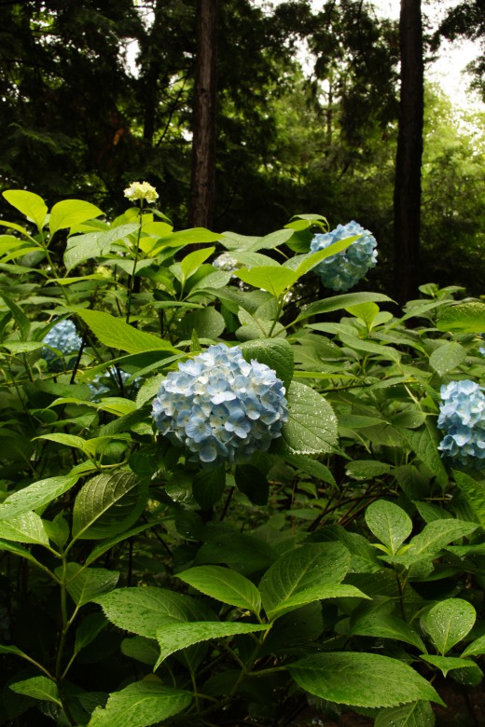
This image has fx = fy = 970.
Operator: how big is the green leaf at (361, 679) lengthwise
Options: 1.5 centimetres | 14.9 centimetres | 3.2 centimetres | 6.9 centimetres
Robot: 14.9 centimetres
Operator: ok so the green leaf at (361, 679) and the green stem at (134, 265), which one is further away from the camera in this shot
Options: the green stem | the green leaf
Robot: the green stem
